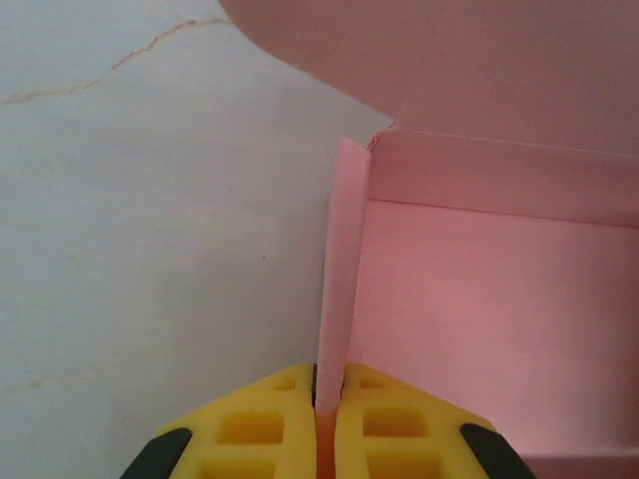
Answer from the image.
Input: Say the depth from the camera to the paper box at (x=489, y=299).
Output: 11.6 cm.
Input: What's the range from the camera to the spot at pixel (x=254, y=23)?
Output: 11.8 cm.
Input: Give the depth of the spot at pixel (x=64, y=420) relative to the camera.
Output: 9.3 cm.
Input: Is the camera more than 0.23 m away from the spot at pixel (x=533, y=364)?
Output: No.
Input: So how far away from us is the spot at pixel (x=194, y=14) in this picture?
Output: 11.5 cm.
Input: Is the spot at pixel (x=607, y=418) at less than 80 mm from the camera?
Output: No.
